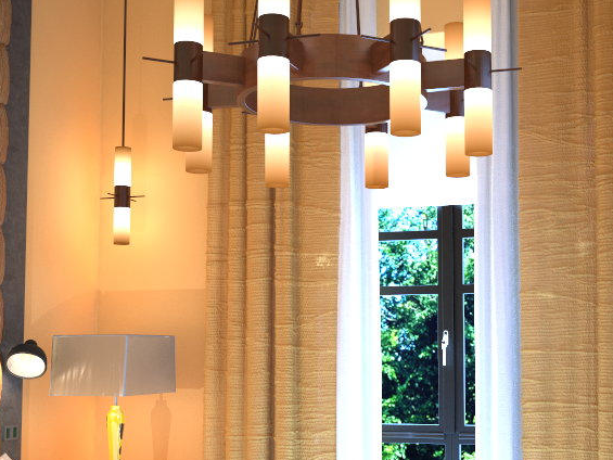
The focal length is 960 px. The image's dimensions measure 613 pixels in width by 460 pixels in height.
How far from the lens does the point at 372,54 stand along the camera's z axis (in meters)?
2.87

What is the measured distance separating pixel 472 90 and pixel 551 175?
1.78 meters

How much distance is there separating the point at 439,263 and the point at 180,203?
149 centimetres

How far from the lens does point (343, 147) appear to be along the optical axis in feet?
16.4

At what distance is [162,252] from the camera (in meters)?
5.48

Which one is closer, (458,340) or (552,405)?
(552,405)

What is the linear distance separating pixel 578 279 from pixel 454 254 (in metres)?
0.81

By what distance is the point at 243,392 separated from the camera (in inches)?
197

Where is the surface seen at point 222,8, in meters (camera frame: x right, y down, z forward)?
(-0.44, -1.19, 5.31)

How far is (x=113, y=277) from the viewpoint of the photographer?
18.3 ft

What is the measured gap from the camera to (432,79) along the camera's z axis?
3.02 metres

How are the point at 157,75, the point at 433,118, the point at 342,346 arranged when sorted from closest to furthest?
the point at 342,346 → the point at 433,118 → the point at 157,75

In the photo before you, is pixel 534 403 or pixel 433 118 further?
pixel 433 118

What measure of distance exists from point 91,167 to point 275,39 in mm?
3167

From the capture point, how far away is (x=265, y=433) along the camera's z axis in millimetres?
4914

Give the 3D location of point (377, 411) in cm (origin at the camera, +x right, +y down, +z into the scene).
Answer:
(36, 92, 484)

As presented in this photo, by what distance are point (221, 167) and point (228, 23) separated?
79 centimetres

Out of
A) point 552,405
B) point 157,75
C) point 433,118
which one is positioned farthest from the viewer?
point 157,75

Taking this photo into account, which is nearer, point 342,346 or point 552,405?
point 552,405

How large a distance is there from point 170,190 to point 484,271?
6.13ft

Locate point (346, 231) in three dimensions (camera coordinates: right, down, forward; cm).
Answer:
(21, 1, 493)

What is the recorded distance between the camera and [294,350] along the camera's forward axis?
4.96 metres

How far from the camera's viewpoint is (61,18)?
5.43 m
